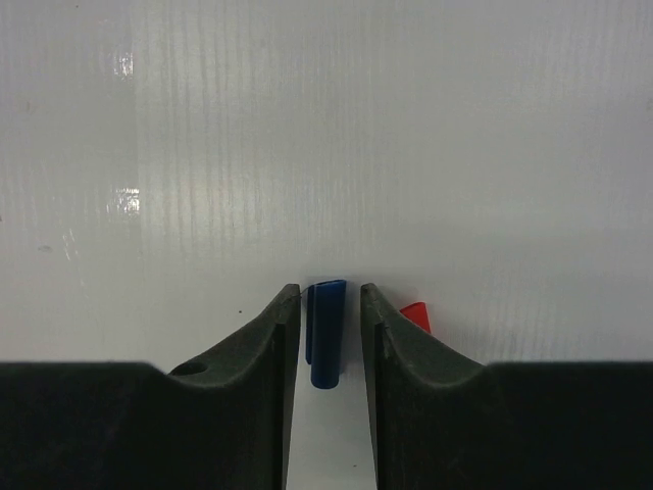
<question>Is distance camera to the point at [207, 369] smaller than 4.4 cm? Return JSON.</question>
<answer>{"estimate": false}</answer>
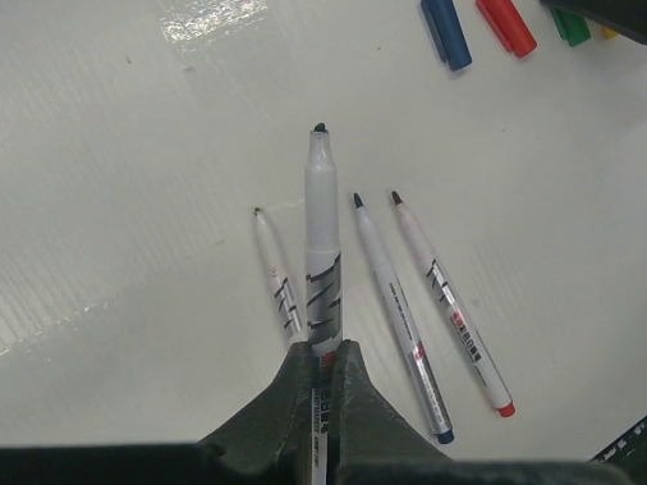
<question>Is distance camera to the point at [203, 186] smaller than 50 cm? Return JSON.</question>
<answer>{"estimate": true}</answer>
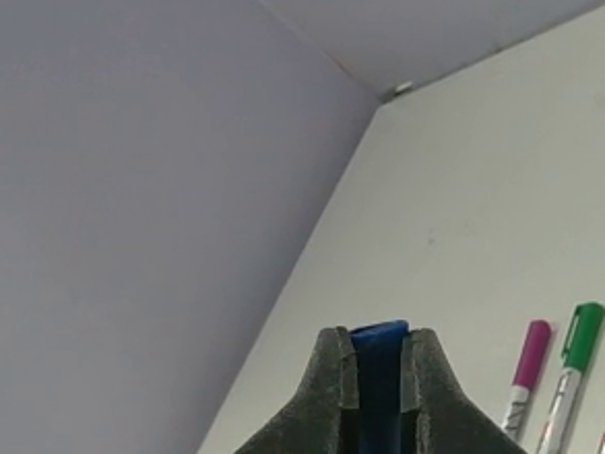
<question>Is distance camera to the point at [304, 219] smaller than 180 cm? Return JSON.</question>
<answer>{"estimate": true}</answer>
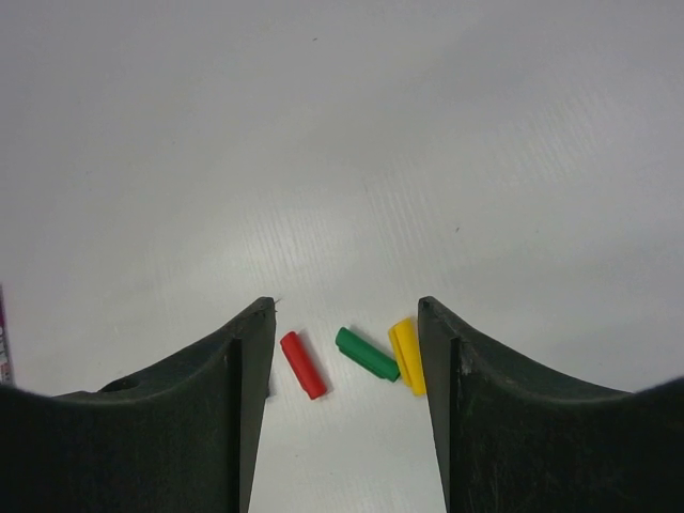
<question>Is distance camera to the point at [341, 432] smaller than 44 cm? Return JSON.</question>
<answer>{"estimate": true}</answer>
